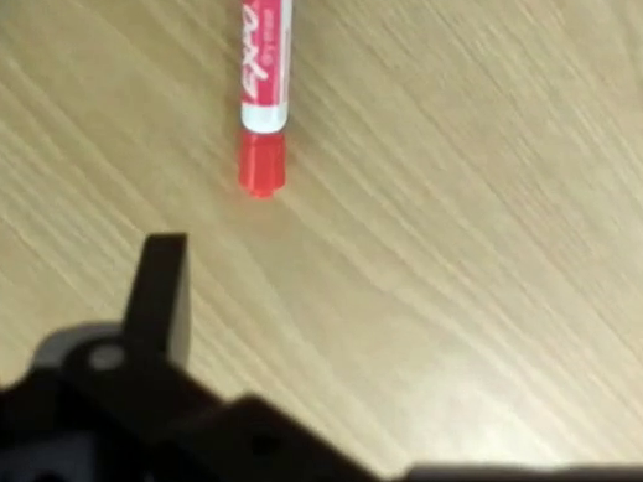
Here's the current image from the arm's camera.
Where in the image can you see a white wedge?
white wedge not visible
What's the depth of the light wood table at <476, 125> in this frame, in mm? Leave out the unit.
358
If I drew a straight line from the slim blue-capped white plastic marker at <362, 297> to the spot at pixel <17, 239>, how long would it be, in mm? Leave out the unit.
slim blue-capped white plastic marker not visible
